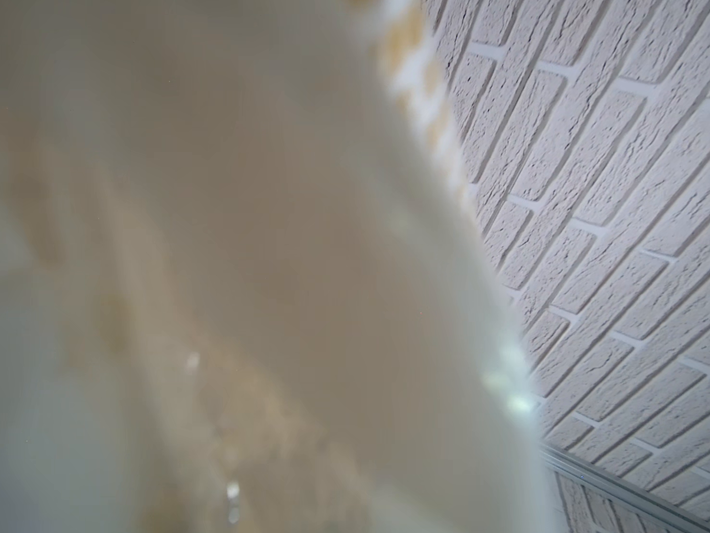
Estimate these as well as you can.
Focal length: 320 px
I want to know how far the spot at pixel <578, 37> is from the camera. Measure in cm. 47.4
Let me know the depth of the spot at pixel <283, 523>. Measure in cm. 17.2
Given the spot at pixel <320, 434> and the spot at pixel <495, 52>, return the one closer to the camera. spot at pixel <320, 434>
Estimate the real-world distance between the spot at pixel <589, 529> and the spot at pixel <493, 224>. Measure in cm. 52.2
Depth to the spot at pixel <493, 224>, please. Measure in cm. 59.9
